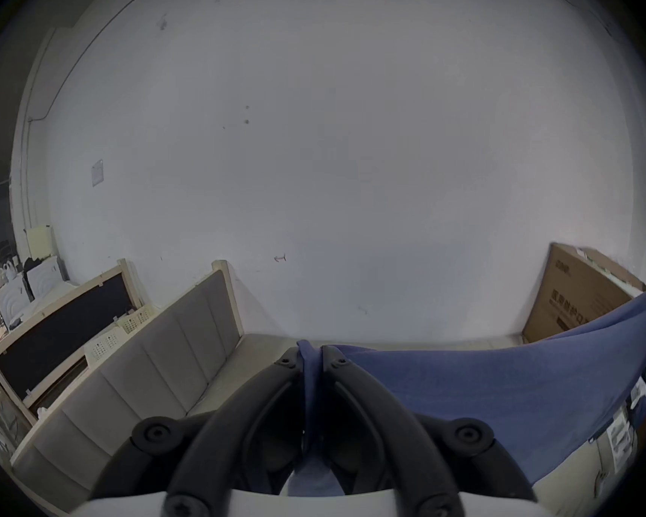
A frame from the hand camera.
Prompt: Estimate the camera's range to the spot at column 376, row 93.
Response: Around 0.564 m.

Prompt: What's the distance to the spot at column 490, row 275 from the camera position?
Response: Around 0.712 m.

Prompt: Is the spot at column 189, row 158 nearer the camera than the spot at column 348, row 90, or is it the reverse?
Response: The spot at column 348, row 90.

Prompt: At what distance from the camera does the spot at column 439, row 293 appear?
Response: Around 0.777 m.

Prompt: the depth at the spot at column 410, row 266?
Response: Around 0.763 m.

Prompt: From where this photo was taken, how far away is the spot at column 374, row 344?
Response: Around 0.895 m.

